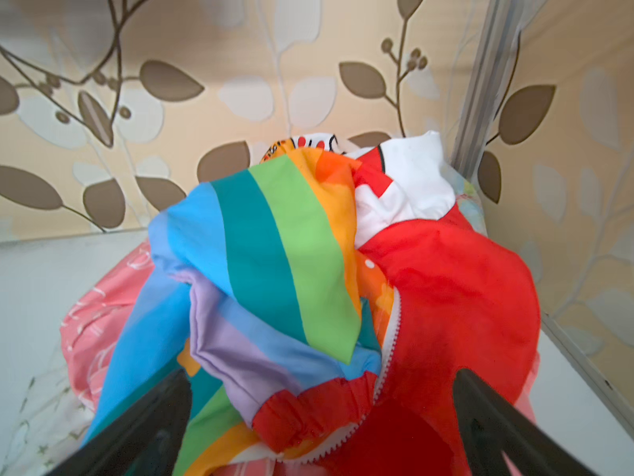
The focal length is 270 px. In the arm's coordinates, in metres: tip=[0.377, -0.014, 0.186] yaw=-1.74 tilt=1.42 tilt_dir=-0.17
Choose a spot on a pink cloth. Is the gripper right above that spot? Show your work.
Pink cloth: pixel (95, 319)
Where the gripper would land: (321, 464)
Gap right in the image ~ -0.186 m
Gap up in the image ~ 0.095 m
Image right, in the arm's axes = (cos(yaw), sin(yaw)) = (cos(-1.74), sin(-1.74)) = (-0.168, -0.986)
Image up, in the arm's axes = (-sin(yaw), cos(yaw)) = (0.986, -0.168)
Move = gap right * image right + gap up * image up = -0.186 * (-0.168, -0.986) + 0.095 * (0.986, -0.168) = (0.125, 0.167) m
Goal = tip + move = (0.377, -0.014) + (0.125, 0.167) = (0.502, 0.153) m
Length of the move = sqrt(0.125**2 + 0.167**2) = 0.209 m
Lined up (within 0.02 m)? 0.209 >= 0.02, so no
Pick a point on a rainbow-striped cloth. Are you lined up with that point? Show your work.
Rainbow-striped cloth: pixel (264, 304)
Where the gripper would land: (321, 464)
Gap right in the image ~ -0.029 m
Gap up in the image ~ 0.051 m
Image right, in the arm's axes = (cos(yaw), sin(yaw)) = (cos(-1.74), sin(-1.74)) = (-0.168, -0.986)
Image up, in the arm's axes = (-sin(yaw), cos(yaw)) = (0.986, -0.168)
Move = gap right * image right + gap up * image up = -0.029 * (-0.168, -0.986) + 0.051 * (0.986, -0.168) = (0.055, 0.020) m
Goal = tip + move = (0.377, -0.014) + (0.055, 0.020) = (0.432, 0.006) m
Length of the move = sqrt(0.055**2 + 0.020**2) = 0.059 m
Lined up (within 0.02 m)? 0.059 >= 0.02, so no
